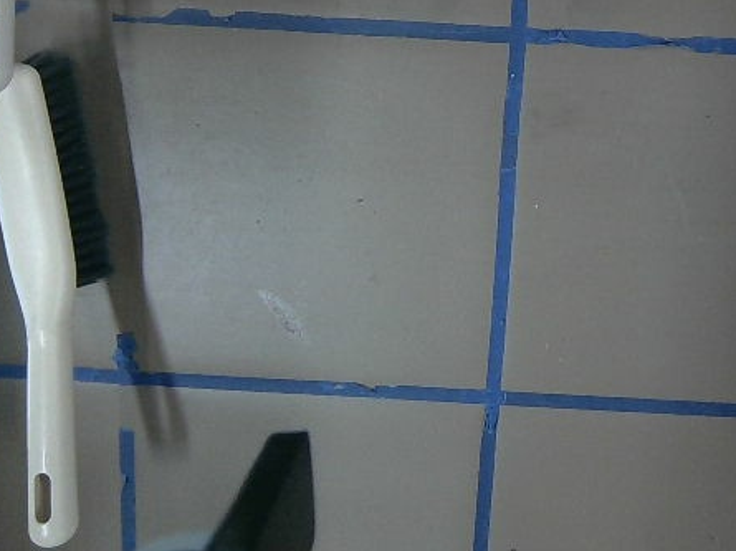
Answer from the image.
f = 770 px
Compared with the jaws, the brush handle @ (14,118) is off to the left.
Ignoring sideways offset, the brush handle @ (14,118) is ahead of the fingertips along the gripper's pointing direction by 0.276 metres.
